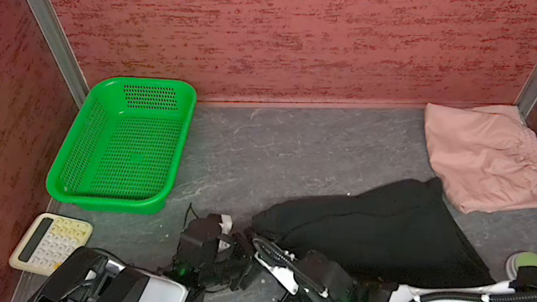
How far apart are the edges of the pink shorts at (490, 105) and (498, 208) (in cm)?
29.7
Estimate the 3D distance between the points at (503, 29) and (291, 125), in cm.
56.2
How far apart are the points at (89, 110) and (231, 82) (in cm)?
36.0
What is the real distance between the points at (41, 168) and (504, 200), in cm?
104.3
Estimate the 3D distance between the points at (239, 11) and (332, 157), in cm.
41.1
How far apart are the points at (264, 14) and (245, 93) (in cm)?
26.3
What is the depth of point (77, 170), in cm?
104.8
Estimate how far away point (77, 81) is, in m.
1.179
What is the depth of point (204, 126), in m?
1.189
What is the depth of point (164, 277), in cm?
65.9
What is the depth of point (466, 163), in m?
1.093
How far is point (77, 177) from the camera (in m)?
1.041
